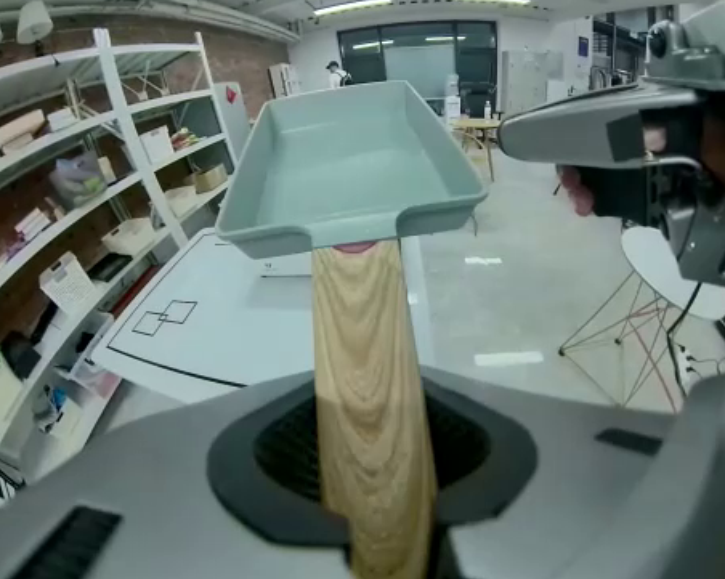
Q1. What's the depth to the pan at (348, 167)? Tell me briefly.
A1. 0.16m, roughly.

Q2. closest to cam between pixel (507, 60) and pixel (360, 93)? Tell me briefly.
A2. Looks like pixel (360, 93).

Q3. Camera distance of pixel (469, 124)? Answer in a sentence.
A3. That's 2.24m.

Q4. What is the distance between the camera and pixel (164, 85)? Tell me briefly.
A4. Estimated at 1.49m.

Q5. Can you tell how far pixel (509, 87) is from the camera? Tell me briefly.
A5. Close to 3.54m.

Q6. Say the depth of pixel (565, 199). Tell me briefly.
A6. 2.14m.

